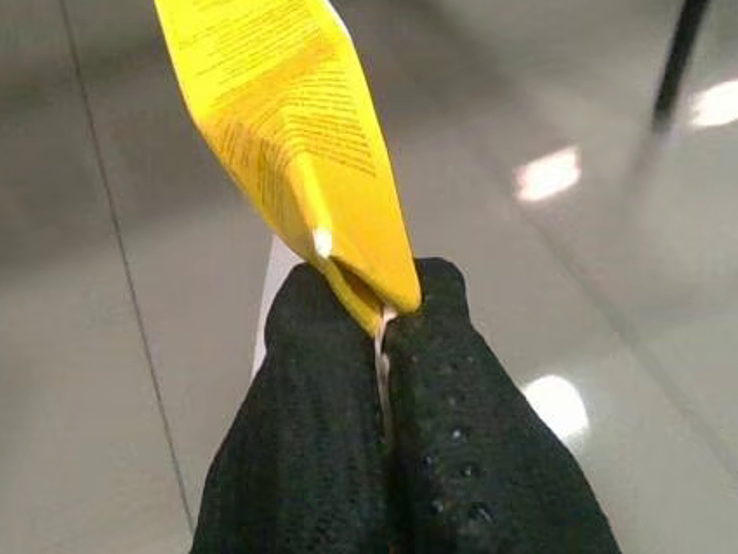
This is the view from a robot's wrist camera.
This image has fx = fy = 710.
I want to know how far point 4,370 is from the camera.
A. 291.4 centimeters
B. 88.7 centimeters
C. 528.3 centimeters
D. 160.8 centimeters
B
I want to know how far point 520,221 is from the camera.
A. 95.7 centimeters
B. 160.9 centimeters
A
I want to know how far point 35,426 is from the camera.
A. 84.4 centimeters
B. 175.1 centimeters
A
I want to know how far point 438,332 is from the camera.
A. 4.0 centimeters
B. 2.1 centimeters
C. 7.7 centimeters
C
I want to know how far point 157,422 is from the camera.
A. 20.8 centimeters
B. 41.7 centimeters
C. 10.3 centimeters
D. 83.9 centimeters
D
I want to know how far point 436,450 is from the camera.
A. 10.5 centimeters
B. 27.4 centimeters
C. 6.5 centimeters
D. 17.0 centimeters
C
